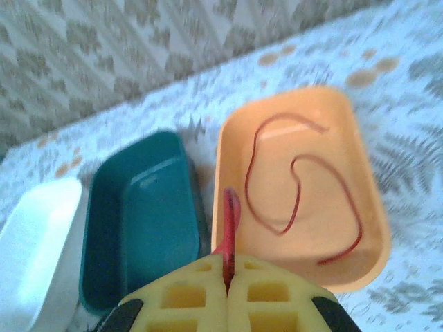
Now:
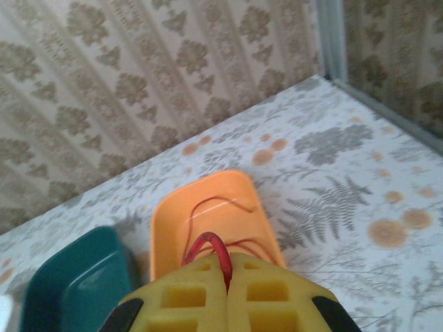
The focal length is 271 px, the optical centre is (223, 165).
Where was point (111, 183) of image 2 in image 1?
[175, 87]
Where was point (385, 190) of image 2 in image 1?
out of view
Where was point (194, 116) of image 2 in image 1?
[279, 17]
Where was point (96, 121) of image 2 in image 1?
[166, 11]
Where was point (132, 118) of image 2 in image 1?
[207, 12]
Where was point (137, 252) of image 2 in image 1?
[198, 162]
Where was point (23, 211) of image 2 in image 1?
[91, 104]
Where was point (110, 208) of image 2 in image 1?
[174, 113]
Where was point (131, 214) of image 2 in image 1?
[195, 122]
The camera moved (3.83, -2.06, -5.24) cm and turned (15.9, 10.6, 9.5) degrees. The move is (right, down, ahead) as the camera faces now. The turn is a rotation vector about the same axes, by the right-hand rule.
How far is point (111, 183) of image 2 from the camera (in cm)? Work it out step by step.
In image 1: (175, 87)
Lens distortion: small
Without the rotation = (175, 87) rotated by (-15.9, -10.6, -9.5) degrees = (117, 175)
Parallax in y = 175 - 183 = -8 px, too small to triangulate
Estimated depth ≈ 63.0 cm
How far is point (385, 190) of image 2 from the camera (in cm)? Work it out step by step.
In image 1: out of view, so can't triangulate
Estimated depth ≈ 37.2 cm
